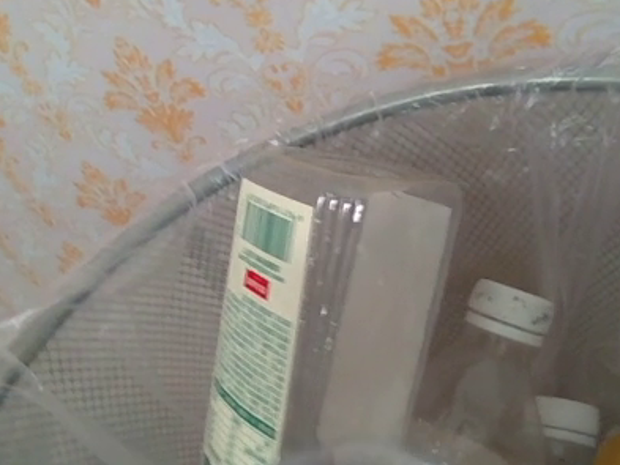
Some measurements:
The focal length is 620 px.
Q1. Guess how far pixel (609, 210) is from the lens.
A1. 8.1 inches

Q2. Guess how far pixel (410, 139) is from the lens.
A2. 8.7 inches

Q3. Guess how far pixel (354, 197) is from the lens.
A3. 6.6 inches

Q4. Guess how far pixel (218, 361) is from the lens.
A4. 8.1 inches

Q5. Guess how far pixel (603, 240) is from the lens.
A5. 8.4 inches

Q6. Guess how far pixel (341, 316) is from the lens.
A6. 6.8 inches

